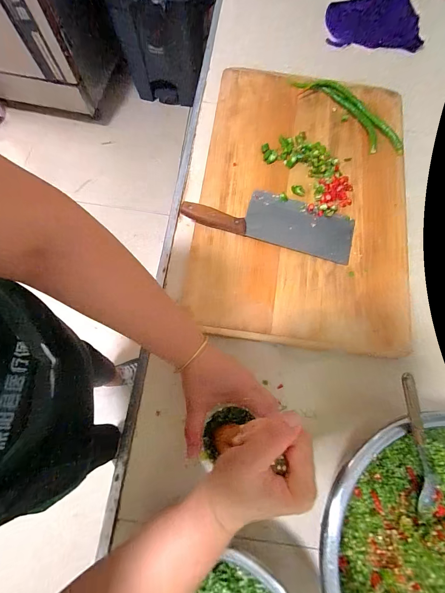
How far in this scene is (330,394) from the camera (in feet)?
1.57

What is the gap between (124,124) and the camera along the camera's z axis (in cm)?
143.7

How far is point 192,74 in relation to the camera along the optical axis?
139.8 centimetres

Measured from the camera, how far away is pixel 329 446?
1.477 ft

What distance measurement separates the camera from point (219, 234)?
0.50m

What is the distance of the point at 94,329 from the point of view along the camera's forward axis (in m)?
1.23

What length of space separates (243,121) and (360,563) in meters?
0.76

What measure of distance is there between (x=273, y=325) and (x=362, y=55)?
0.75 m

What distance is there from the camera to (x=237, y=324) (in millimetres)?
471

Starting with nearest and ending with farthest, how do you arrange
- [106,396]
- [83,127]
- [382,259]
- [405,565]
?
[405,565]
[382,259]
[106,396]
[83,127]

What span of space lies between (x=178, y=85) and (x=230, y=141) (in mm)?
1215

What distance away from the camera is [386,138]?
0.57m

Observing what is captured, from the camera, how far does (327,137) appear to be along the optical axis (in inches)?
23.07

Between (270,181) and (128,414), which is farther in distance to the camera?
(270,181)

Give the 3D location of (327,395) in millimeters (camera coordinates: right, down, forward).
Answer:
(180, 170, 479)

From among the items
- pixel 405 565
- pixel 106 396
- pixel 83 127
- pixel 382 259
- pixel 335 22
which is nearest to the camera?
pixel 405 565

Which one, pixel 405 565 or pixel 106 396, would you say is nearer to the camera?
pixel 405 565

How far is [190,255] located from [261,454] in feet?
1.15

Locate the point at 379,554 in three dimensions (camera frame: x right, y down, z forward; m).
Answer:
(0.209, 0.344, 0.373)

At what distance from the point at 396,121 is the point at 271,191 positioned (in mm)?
313

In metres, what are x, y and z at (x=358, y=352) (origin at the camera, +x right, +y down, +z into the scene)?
(0.227, 0.093, 0.465)

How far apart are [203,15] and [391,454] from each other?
162.7 centimetres

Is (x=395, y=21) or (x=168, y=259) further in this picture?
(x=395, y=21)
